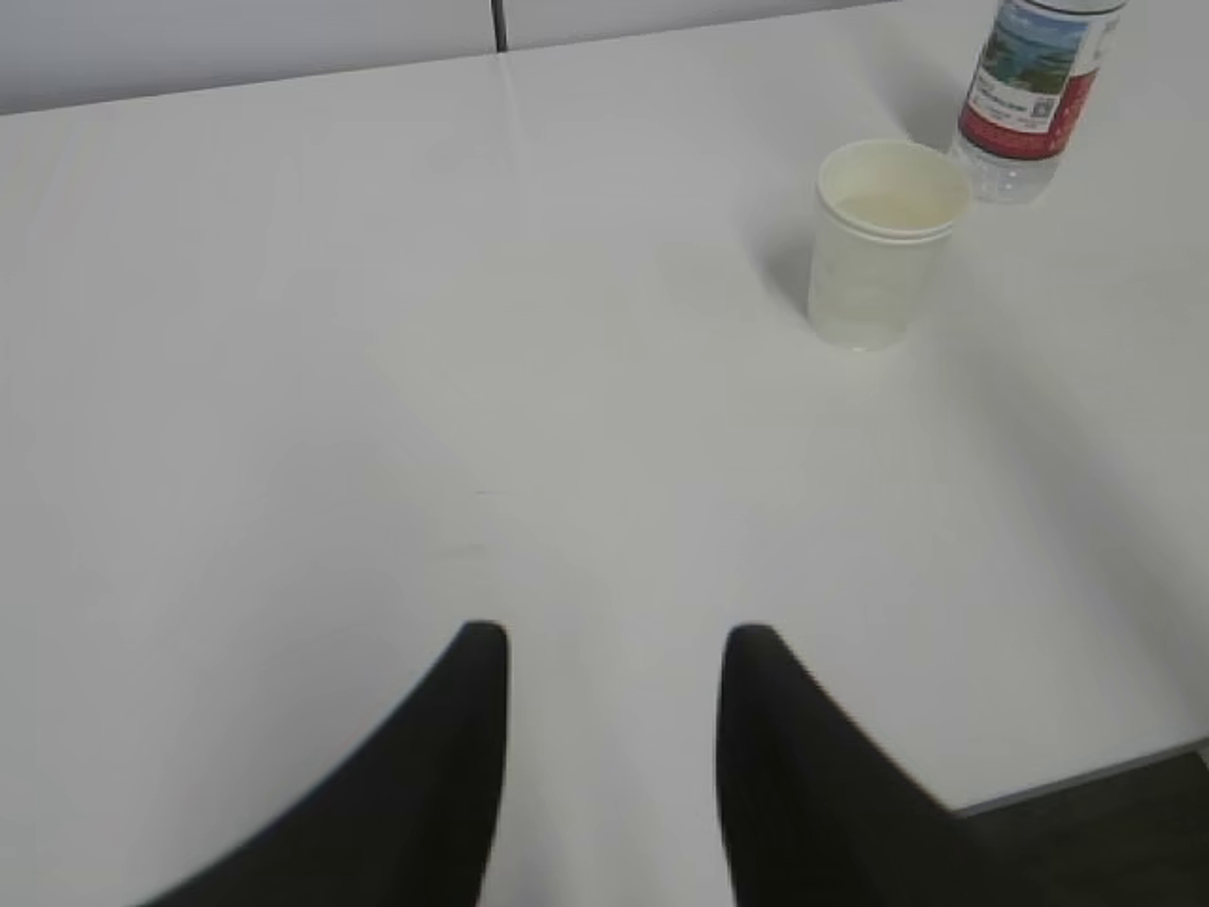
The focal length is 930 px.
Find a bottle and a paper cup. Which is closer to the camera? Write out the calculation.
Bottle: pixel (1038, 99), depth: about 50.5 cm
Paper cup: pixel (883, 240), depth: about 42.2 cm
Depths: 42.2 < 50.5
Answer: paper cup
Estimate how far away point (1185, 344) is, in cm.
48.1
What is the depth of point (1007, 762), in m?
0.341
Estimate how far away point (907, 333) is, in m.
0.488
